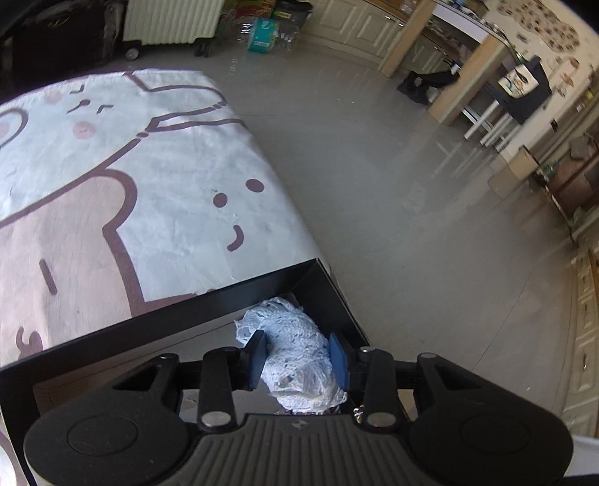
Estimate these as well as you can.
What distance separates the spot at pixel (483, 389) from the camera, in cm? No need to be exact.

Maybe 6 centimetres.

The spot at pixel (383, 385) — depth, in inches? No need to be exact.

Looks like 3 inches.

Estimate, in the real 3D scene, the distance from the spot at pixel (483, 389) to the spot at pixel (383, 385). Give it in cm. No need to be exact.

About 3 centimetres apart.

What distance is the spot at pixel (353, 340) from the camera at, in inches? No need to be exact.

About 6 inches from the camera.

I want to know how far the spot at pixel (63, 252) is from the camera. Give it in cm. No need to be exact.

Around 16 centimetres.

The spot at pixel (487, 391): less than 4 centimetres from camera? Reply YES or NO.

NO.

